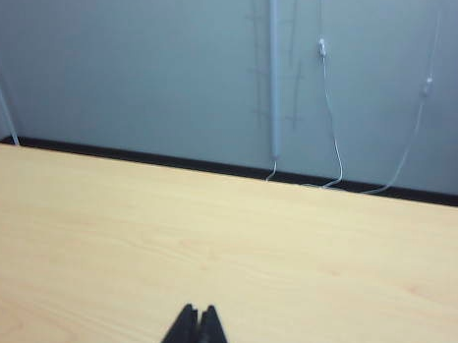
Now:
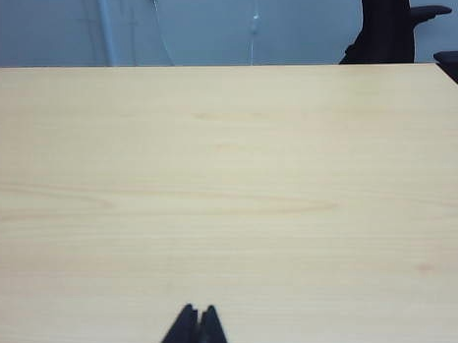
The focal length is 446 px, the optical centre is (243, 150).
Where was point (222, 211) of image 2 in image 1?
out of view
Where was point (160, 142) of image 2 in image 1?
[373, 327]
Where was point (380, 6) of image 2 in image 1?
out of view
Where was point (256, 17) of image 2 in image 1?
[429, 80]
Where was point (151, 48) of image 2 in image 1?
[313, 102]
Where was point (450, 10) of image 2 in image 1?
out of view
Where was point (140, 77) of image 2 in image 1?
[337, 210]
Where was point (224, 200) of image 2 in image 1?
out of view
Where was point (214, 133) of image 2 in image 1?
[430, 325]
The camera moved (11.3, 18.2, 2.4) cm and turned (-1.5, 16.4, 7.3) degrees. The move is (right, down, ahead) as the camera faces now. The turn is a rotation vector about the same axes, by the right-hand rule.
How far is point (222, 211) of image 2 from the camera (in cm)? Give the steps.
In image 1: out of view, so can't triangulate
Depth ≈ 38.6 cm
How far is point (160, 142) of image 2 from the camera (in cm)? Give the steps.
In image 1: (373, 327)
Lens distortion: small
With the camera's turn undone = (373, 327) rotated by (1.5, -16.4, -7.3) degrees = (261, 297)
Disparity in y = 297 − 142 = 155 px
Pixels from centre = 297 − 150 = 147 px
Depth = (focal length × move down − pixels from centre × move ahead) ÷ disparity = (446 × 18.2 − 147 × 2.4) ÷ 155 = (8117.2 − 352.8) ÷ 155 = 7764.4 ÷ 155 = 50.1 cm
